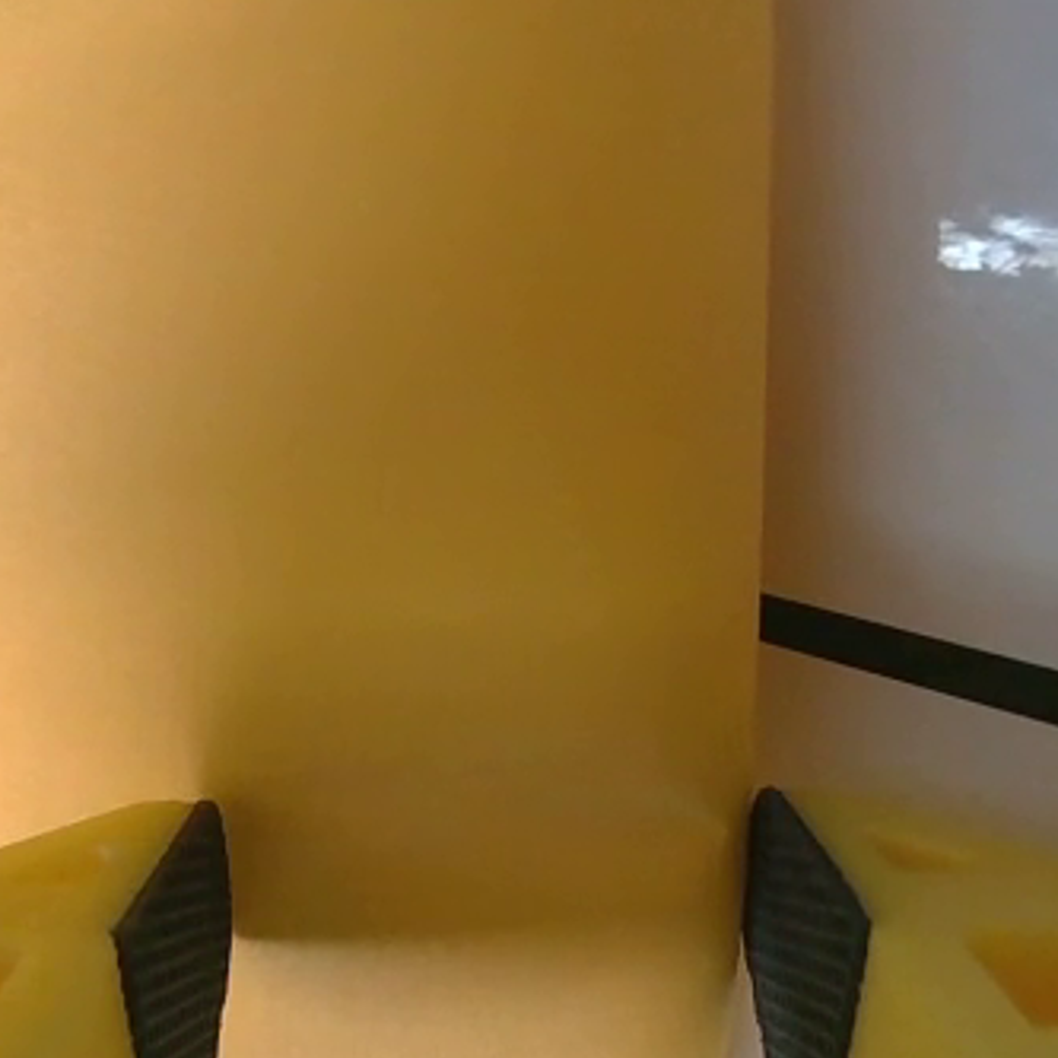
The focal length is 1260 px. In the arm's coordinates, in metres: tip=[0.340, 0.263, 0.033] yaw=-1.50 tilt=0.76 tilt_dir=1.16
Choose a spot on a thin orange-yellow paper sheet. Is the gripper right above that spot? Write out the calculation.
Thin orange-yellow paper sheet: pixel (103, 192)
Spot straight below the gripper: (511, 846)
Offset right in the image ≈ -0.024 m
Offset up in the image ≈ 0.050 m
Image right, in the arm's axes = (cos(yaw), sin(yaw)) = (cos(-1.50), sin(-1.50)) = (0.071, -0.997)
Image up, in the arm's axes = (-sin(yaw), cos(yaw)) = (0.997, 0.071)
Move = offset right × image right + offset up × image up = -0.024 × (0.071, -0.997) + 0.050 × (0.997, 0.071) = (0.048, 0.027) m
Goal = tip + move = (0.340, 0.263) + (0.048, 0.027) = (0.388, 0.290) m
Distance to move = √(0.048² + 0.027²) = 0.055 m
Lined up (within 0.02 m)? 0.055 ≥ 0.02, so no
